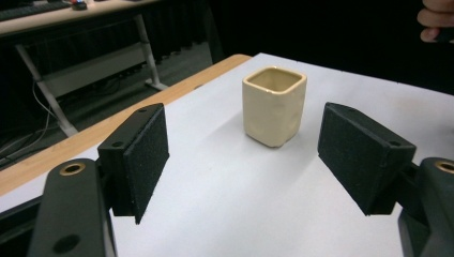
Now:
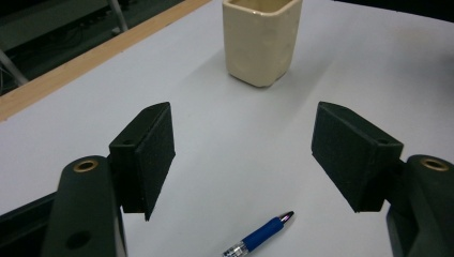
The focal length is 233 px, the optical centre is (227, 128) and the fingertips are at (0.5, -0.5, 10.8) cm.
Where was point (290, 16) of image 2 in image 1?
[296, 93]
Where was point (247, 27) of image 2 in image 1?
[262, 101]
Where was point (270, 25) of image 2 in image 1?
[279, 100]
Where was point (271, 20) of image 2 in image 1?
[280, 97]
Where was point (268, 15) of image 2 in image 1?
[277, 93]
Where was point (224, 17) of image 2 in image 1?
[243, 91]
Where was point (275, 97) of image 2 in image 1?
[285, 156]
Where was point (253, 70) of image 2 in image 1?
[266, 133]
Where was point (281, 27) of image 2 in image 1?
[288, 102]
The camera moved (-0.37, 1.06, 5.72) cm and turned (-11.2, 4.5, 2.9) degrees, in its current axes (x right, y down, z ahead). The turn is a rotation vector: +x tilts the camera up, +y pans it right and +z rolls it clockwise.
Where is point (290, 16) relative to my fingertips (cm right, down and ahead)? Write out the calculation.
Same point in image 1: (296, 93)
Lens distortion: small
With the camera's turn undone = (296, 93) rotated by (11.2, -4.5, -2.9) degrees = (276, 42)
Parallax in y = 42 - 16 = 26 px
Pixels from centre = 42 - 128 = -86 px
Depth = (focal length · move down - pixels from centre · move ahead) / parallax = (233 · 1.06 - (-86) · 5.72) / 26 = (246.98 - (-491.92)) / 26 = 738.9 / 26 = 28.4 cm
Right of the camera ≈ 7.8 cm
Down from the camera ≈ -13.8 cm
Offset = (right, down, depth) - fingertips = (7.8, -13.8, 28.4) - (0.5, -0.5, 10.8) = (7.3, -13.3, 17.6) cm
Between the fingers? no
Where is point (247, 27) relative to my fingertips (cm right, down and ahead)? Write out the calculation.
Same point in image 1: (262, 101)
Lens distortion: small
With the camera's turn undone = (262, 101) rotated by (11.2, -4.5, -2.9) degrees = (242, 52)
Parallax in y = 52 - 27 = 25 px
Pixels from centre = 52 - 128 = -76 px
Depth = (focal length · move down - pixels from centre · move ahead) / parallax = (233 · 1.06 - (-76) · 5.72) / 25 = (246.98 - (-434.72)) / 25 = 681.7 / 25 = 27.3 cm
Right of the camera = (x - centre x) · depth / focal length = (247 - 227) · 27.3 / 233 = 2.3 cm
Down from the camera = (y - centre y) · depth / focal length = (27 - 128) · 27.3 / 233 = -11.8 cm
Offset = (right, down, depth) - fingertips = (2.3, -11.8, 27.3) - (0.5, -0.5, 10.8) = (1.8, -11.3, 16.5) cm
Between the fingers? no
